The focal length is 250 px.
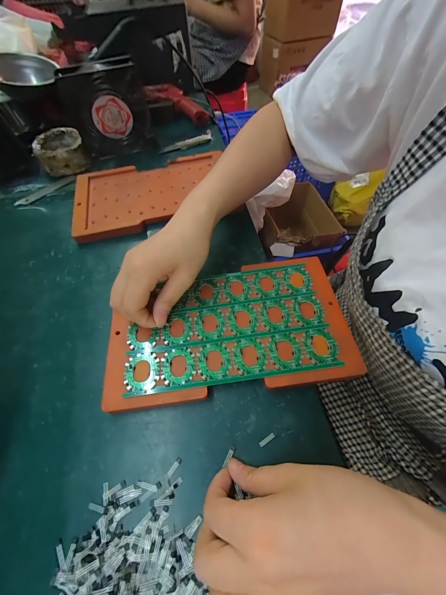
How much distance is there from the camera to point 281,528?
0.442 ft

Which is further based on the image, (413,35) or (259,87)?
(259,87)

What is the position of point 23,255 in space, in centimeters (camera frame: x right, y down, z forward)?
(-26.7, -5.7, 33.4)

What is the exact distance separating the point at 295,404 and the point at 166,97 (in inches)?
23.80

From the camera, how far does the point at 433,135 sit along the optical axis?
17.8cm

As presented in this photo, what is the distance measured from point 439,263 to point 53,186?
0.51m

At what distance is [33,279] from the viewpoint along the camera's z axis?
0.31m

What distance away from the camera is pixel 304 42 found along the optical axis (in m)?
1.92

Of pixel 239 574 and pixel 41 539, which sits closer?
pixel 239 574

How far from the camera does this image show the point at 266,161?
0.30m

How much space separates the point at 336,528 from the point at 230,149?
13.40 inches

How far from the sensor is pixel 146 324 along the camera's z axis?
240 millimetres

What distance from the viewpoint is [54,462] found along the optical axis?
0.21 m

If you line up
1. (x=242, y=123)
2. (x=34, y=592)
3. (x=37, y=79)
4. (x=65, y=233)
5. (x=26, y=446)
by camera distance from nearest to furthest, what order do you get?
(x=34, y=592) → (x=26, y=446) → (x=65, y=233) → (x=37, y=79) → (x=242, y=123)

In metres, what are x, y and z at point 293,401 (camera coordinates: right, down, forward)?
(0.065, 0.096, 0.229)

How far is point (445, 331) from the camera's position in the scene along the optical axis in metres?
0.17

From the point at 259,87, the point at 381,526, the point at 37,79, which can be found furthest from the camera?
the point at 259,87

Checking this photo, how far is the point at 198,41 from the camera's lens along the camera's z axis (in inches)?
42.04

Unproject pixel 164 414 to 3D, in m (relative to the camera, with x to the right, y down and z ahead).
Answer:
(-0.054, 0.107, 0.229)

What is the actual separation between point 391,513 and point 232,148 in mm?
341

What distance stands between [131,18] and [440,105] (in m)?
0.55

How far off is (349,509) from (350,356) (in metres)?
0.12

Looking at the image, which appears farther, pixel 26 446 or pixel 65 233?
pixel 65 233
